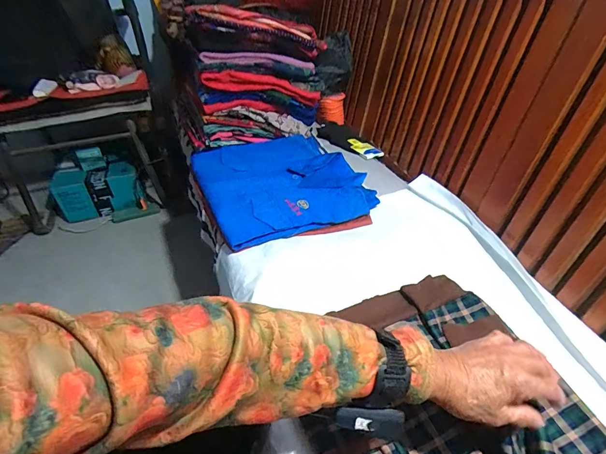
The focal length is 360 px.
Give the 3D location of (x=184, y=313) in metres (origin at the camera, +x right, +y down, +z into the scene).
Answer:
(-0.092, 0.067, 0.278)

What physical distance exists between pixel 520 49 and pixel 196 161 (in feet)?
2.281

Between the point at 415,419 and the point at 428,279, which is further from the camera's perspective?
the point at 428,279

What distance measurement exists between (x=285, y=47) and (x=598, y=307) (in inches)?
29.77

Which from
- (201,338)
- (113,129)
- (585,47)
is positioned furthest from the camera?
(113,129)

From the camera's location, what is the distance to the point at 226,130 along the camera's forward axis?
897mm

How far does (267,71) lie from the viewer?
851 millimetres

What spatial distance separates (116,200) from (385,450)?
1272 mm

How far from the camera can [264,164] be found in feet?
2.880

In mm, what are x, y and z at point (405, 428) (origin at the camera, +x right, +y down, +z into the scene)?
(124, 245, 437)

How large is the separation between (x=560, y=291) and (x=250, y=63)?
76.4 centimetres

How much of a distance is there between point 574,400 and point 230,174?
0.719m

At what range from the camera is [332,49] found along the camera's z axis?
3.437 ft

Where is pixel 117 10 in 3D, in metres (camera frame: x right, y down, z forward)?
(-0.695, -0.810, 1.344)

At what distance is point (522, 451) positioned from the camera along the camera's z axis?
391 millimetres

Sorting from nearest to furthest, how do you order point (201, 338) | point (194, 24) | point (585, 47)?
point (201, 338) → point (585, 47) → point (194, 24)

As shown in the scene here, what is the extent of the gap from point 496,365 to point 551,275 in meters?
0.329

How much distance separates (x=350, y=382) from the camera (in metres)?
0.315

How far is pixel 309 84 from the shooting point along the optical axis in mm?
879

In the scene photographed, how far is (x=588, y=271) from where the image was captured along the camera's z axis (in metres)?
0.539

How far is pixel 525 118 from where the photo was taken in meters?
0.606

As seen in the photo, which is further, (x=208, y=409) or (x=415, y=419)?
(x=415, y=419)

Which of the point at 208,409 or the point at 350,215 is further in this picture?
the point at 350,215
